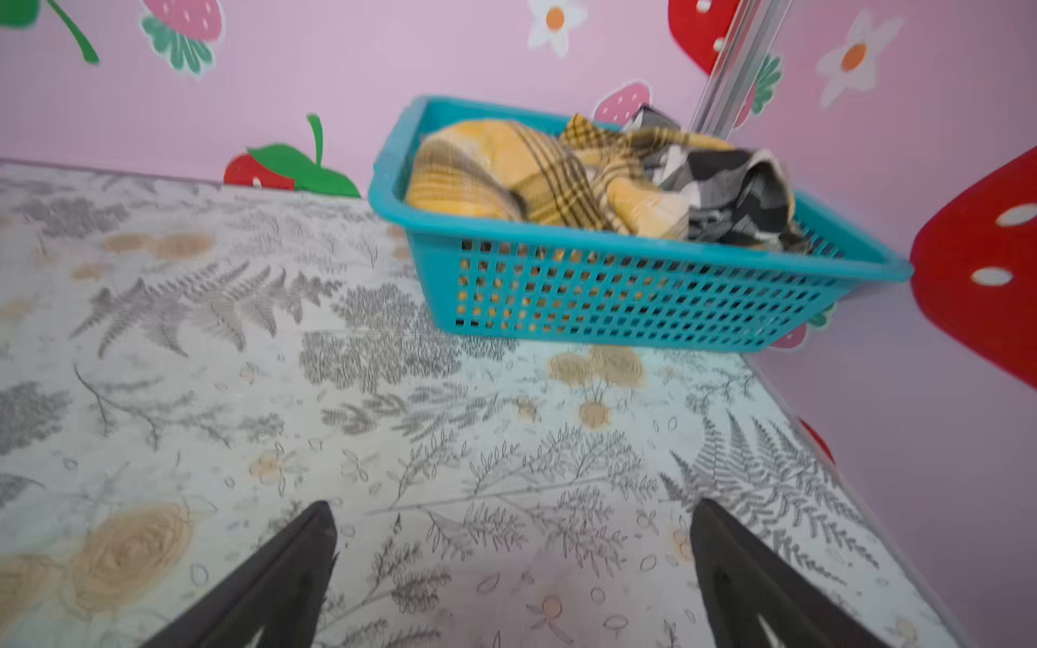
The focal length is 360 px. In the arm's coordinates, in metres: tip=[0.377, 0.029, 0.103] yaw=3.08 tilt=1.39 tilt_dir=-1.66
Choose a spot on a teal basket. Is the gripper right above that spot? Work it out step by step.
Teal basket: at (617, 303)
Spot straight below the gripper: (473, 637)
Offset right in the picture ≈ 0.082 m
Offset up in the picture ≈ 0.161 m
Picture right, in the arm's axes = (cos(yaw), sin(yaw)) = (cos(3.08), sin(3.08)) = (-0.998, 0.062)
Picture up, in the arm's axes = (-sin(yaw), cos(yaw)) = (-0.062, -0.998)
Move = offset right × picture right + offset up × picture up = 0.082 × (-0.998, 0.062) + 0.161 × (-0.062, -0.998) = (-0.092, -0.156) m
Goal = tip + move = (0.377, 0.029) + (-0.092, -0.156) = (0.285, -0.127) m
Length of the move = √((-0.092)² + (-0.156)²) = 0.181 m
Lined up (within 0.02 m)? 0.181 ≥ 0.02, so no
